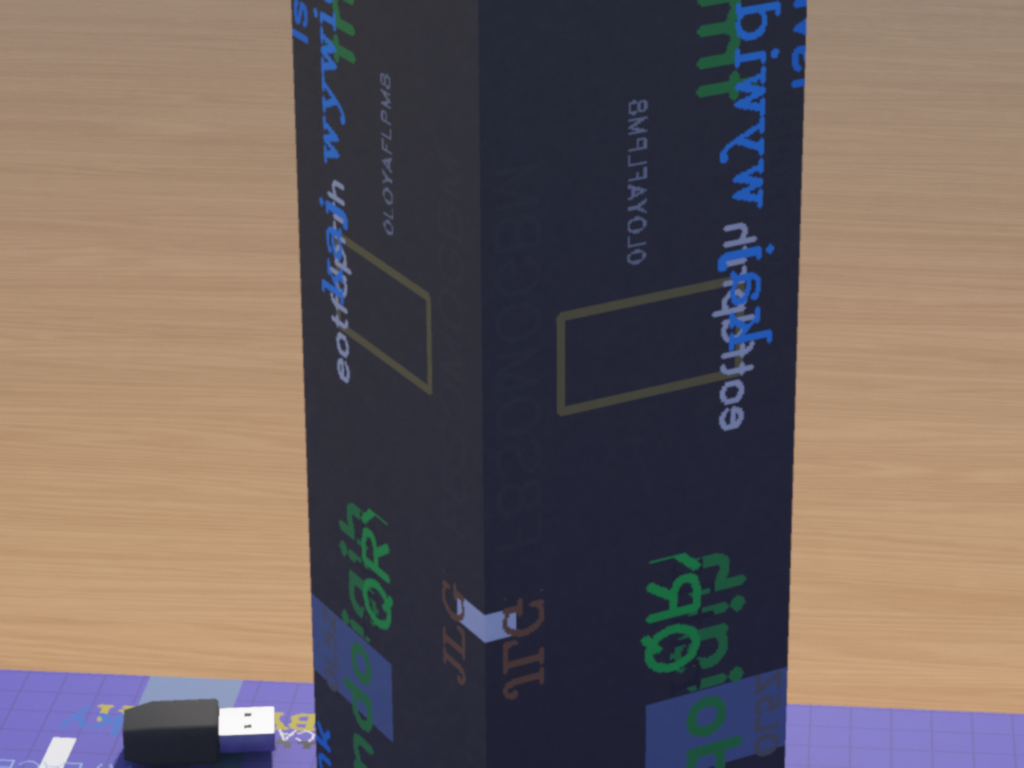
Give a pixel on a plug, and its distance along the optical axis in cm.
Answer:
[194,732], 70.4 cm

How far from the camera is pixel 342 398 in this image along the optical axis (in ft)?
2.036

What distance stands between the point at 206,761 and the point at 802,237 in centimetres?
275.8

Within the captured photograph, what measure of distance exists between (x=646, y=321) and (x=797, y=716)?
0.174m

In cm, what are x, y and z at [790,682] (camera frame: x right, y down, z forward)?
(21.2, 22.8, 253.2)

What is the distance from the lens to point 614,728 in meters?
0.607

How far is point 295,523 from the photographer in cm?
279.9

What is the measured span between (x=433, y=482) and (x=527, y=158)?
0.068 m

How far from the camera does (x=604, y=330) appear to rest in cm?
57.6

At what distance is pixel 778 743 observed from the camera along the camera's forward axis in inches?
24.74

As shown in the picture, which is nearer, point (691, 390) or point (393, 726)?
point (691, 390)

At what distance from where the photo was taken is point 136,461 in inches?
114.94

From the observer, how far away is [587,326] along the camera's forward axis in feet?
1.882

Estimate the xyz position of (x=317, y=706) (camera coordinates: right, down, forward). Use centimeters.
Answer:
(-3.9, 6.4, 66.1)

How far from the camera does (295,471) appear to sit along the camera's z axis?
2897 millimetres

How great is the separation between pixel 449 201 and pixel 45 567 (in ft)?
7.216

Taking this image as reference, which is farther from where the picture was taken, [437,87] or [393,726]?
[393,726]
